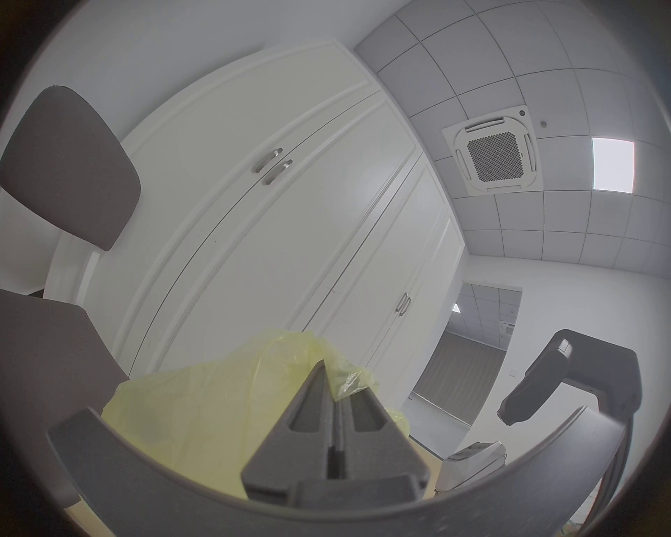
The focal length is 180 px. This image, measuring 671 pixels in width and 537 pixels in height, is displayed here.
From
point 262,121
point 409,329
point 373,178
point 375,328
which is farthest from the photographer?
point 409,329

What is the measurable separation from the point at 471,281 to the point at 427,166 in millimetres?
2420

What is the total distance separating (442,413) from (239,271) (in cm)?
680.6

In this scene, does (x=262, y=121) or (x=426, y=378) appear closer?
(x=262, y=121)

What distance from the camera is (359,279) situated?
2.237 feet

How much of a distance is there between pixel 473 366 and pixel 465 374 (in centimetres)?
38.8

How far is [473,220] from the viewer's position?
2.079 metres

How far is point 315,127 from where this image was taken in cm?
51.5

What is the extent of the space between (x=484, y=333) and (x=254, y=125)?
21.350 feet

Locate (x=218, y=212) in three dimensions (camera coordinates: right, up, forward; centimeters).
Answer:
(-30.5, 14.9, 41.0)

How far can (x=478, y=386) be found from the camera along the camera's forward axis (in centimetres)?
405.1

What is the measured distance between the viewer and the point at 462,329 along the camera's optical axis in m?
5.088

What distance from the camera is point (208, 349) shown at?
425 millimetres

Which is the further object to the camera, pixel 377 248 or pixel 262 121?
pixel 377 248

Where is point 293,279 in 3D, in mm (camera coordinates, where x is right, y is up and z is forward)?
(-127, -32, 546)

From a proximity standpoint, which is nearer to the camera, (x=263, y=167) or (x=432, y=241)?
(x=263, y=167)

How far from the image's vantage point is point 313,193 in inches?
21.50

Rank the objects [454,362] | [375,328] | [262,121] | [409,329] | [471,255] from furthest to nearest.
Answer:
[454,362]
[471,255]
[409,329]
[375,328]
[262,121]

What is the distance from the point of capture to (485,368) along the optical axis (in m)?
4.244

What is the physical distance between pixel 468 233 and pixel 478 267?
601 mm

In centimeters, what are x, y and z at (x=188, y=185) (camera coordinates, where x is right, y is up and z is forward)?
(-37.4, 21.3, 35.7)

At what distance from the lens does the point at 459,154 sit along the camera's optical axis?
1480 mm

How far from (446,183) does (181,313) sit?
2.677m
